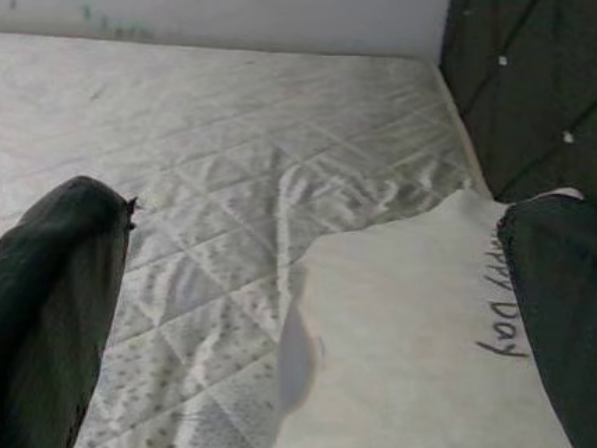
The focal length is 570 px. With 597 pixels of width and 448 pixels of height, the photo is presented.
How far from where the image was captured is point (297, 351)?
491 millimetres

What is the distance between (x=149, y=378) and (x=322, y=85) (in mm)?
745

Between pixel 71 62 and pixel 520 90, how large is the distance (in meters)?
0.906

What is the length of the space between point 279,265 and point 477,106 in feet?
1.535

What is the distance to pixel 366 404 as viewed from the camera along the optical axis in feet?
1.296

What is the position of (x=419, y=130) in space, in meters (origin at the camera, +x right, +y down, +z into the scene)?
(0.212, -0.165, 1.016)

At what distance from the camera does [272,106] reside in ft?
3.496

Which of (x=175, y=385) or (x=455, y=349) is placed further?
(x=175, y=385)

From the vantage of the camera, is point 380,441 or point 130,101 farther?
point 130,101

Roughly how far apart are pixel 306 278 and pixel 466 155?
19.47 inches

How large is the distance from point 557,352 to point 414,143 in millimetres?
916

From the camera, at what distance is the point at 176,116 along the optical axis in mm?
1016

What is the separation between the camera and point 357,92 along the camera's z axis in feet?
3.708

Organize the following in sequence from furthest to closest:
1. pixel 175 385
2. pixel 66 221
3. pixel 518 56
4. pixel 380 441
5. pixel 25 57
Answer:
pixel 25 57, pixel 518 56, pixel 175 385, pixel 380 441, pixel 66 221

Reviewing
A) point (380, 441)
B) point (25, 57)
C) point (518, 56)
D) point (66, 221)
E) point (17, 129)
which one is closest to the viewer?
point (66, 221)

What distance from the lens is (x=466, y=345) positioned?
40.7cm

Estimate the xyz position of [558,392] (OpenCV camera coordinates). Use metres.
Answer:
(0.040, 0.026, 0.092)

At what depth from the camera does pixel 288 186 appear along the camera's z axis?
86.1cm

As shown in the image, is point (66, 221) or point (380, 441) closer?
point (66, 221)

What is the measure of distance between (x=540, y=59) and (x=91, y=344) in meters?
0.748

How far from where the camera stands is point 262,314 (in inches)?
25.85

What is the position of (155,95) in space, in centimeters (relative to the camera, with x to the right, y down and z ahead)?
(-27.7, -24.7, 108.1)

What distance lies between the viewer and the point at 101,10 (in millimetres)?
1292
